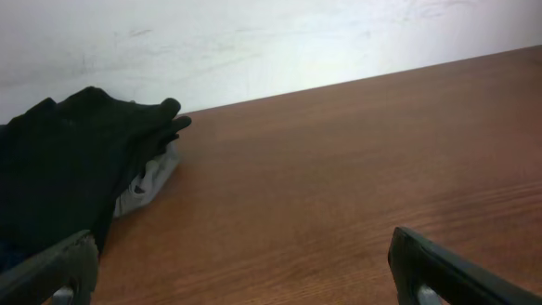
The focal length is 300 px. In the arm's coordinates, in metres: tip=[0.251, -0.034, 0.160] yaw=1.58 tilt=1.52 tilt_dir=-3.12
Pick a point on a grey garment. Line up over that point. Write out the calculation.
Grey garment: at (143, 190)
Going straight down, the gripper lands: below the image
Gap right in the image ~ -0.143 m
Gap up in the image ~ 0.222 m
Image right, in the arm's axes = (cos(yaw), sin(yaw)) = (cos(1.58), sin(1.58)) = (-0.009, 1.000)
Image up, in the arm's axes = (-sin(yaw), cos(yaw)) = (-1.000, -0.009)
Move = gap right * image right + gap up * image up = -0.143 * (-0.009, 1.000) + 0.222 * (-1.000, -0.009) = (-0.221, -0.145) m
Target = tip + move = (0.251, -0.034) + (-0.221, -0.145) = (0.030, -0.179) m
Distance to move = sqrt((-0.221)**2 + (-0.145)**2) = 0.264 m
Lined up already (within 0.02 m)? 0.264 >= 0.02, so no
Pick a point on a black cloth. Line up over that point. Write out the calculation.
Black cloth: at (42, 173)
Going straight down, the gripper lands: below the image
Gap right in the image ~ -0.240 m
Gap up in the image ~ 0.204 m
Image right, in the arm's axes = (cos(yaw), sin(yaw)) = (cos(1.58), sin(1.58)) = (-0.009, 1.000)
Image up, in the arm's axes = (-sin(yaw), cos(yaw)) = (-1.000, -0.009)
Move = gap right * image right + gap up * image up = -0.240 * (-0.009, 1.000) + 0.204 * (-1.000, -0.009) = (-0.202, -0.242) m
Target = tip + move = (0.251, -0.034) + (-0.202, -0.242) = (0.049, -0.276) m
Distance to move = sqrt((-0.202)**2 + (-0.242)**2) = 0.315 m
Lined up already (within 0.02 m)? 0.315 >= 0.02, so no
